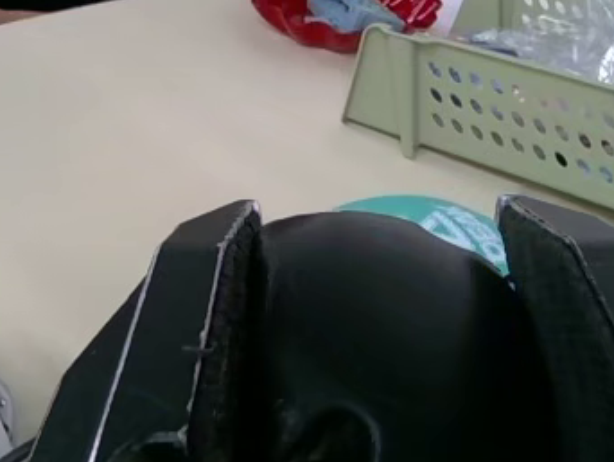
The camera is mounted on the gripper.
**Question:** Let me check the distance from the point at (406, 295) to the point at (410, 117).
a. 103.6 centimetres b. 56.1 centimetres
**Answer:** b

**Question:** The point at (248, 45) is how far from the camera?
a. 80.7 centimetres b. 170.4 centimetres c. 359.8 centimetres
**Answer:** a

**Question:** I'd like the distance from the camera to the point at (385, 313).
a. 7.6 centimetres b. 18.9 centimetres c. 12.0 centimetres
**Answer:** a

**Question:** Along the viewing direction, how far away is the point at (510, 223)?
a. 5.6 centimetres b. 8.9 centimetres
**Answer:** b

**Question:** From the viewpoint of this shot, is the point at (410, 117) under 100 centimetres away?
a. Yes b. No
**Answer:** a

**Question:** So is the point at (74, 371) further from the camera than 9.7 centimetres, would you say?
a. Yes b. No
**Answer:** b

